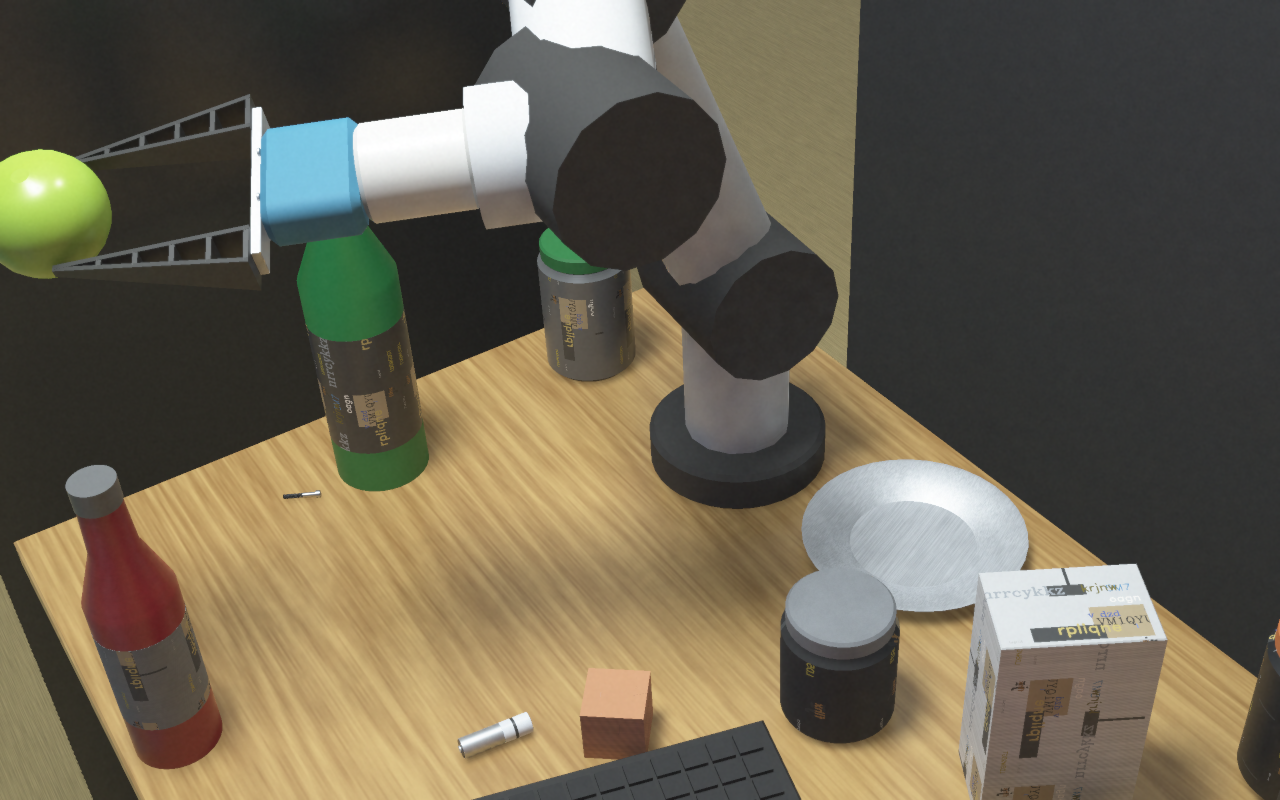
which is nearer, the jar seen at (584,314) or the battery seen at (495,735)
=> the battery
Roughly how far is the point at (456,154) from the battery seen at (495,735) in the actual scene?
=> 40.1 centimeters
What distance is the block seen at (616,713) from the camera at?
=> 103.0 centimeters
